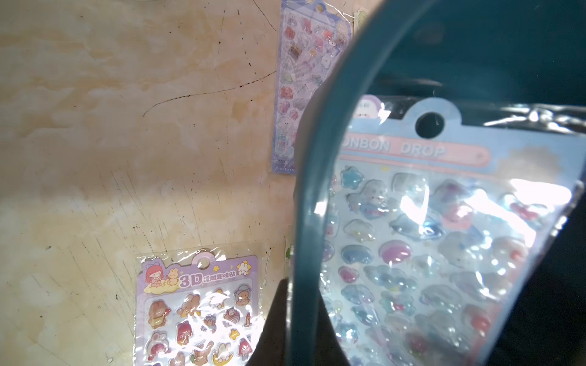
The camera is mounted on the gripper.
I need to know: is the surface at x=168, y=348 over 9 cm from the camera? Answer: Yes
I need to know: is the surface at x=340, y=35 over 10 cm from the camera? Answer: Yes
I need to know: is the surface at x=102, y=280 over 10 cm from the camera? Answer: Yes
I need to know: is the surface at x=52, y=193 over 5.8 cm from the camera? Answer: Yes
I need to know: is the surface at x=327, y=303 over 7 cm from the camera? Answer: Yes
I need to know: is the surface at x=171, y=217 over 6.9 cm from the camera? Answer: Yes
